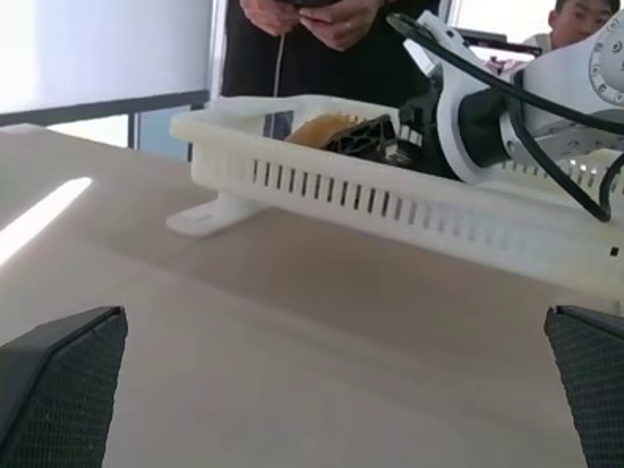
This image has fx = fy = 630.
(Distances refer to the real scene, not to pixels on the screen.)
A straight line from point (389, 380) to point (226, 166) would be 18.7 cm long.
Comparing how far point (226, 166) and point (215, 226) are from the camera, the nearer is point (226, 166).
The distance of point (258, 372) from point (321, 410) is about 4.4 cm.
The segment joining point (522, 127) and point (11, 249) has a length of 35.6 cm.
The nearer to the camera, of point (522, 127) and point (321, 410), is point (321, 410).
Seen from the camera, point (11, 249) lies at a depth of 44.8 cm.
The scene depth at point (389, 380) is 34.4 cm.
Point (258, 372) has a depth from the camera of 33.3 cm.
